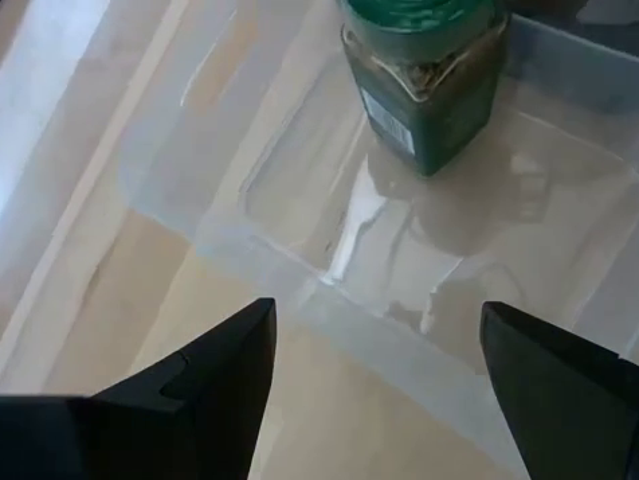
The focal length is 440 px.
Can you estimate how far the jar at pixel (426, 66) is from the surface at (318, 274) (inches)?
4.9 inches.
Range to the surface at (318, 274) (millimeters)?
227 millimeters.
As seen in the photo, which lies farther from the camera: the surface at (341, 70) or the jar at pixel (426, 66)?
The surface at (341, 70).
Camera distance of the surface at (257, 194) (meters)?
0.245 meters.
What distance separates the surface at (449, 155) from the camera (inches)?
7.9 inches.
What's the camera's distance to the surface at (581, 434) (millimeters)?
67 millimeters.
